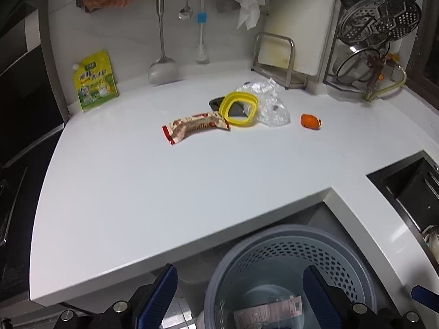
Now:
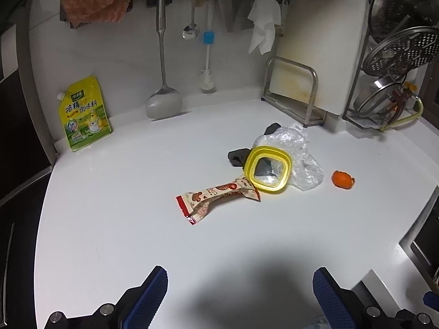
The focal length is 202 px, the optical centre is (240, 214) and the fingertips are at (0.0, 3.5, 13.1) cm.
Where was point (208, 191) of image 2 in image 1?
[186, 119]
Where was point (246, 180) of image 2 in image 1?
[218, 114]
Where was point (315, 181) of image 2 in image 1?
[281, 120]
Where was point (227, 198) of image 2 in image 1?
[203, 129]
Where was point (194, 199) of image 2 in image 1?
[174, 123]
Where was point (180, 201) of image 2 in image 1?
[164, 129]
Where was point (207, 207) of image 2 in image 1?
[185, 132]
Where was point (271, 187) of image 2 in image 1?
[240, 122]
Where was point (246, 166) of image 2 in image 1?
[221, 107]
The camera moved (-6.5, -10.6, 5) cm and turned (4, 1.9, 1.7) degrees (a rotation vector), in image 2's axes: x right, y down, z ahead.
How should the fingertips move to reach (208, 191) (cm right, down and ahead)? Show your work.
In image 1: (186, 119)
Lens distortion: too large to triangulate
Estimated depth ≈ 26.2 cm
Right of the camera = (x - centre x) × depth / focal length = (208 - 240) × 26.2 / 202 = -4.2 cm
Down from the camera = (y - centre y) × depth / focal length = (191 - 214) × 26.2 / 202 = -3.0 cm
From the fingertips = (right, down, depth) - fingertips = (-4.2, -3.0, 26.2) - (0.0, 3.5, 13.1) = (-4.2, -6.5, 13.1) cm
Between the fingers? no
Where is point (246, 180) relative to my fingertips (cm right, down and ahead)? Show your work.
In image 1: (218, 114)
Lens distortion: too large to triangulate
Estimated depth ≈ 28.8 cm
Right of the camera = (x - centre x) × depth / focal length = (246 - 240) × 28.8 / 202 = 0.9 cm
Down from the camera = (y - centre y) × depth / focal length = (180 - 214) × 28.8 / 202 = -4.8 cm
From the fingertips = (right, down, depth) - fingertips = (0.9, -4.8, 28.8) - (0.0, 3.5, 13.1) = (0.9, -8.3, 15.7) cm
Between the fingers? no
